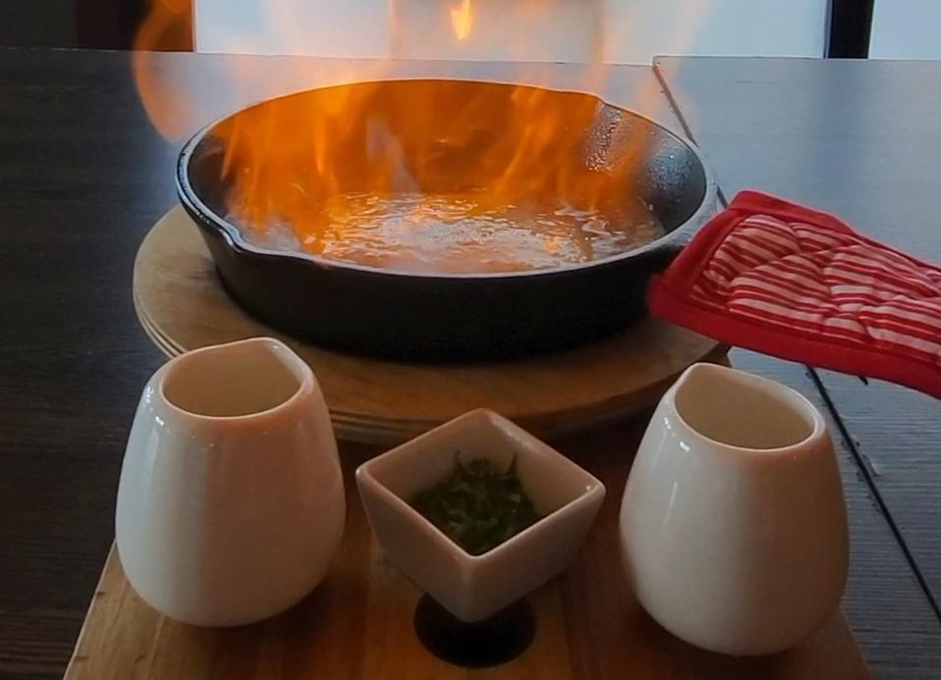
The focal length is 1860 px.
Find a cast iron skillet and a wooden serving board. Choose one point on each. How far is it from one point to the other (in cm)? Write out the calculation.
Cast iron skillet: at (452, 296), depth: about 60.4 cm
Wooden serving board: at (384, 619), depth: about 55.7 cm
Difference across the image: about 10.0 cm
Depth difference = 60.4 - 55.7 = 4.7 cm
Straight-line distance = sqrt(difference across the image^2 + depth difference^2) = sqrt(10.0^2 + 4.7^2) = 11.0 cm
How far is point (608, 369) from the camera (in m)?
0.635
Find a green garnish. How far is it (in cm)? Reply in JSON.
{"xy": [477, 505], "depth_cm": 56.0}
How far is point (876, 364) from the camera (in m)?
0.617
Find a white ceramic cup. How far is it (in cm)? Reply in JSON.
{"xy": [735, 515], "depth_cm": 51.4}
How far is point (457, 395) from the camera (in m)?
0.617
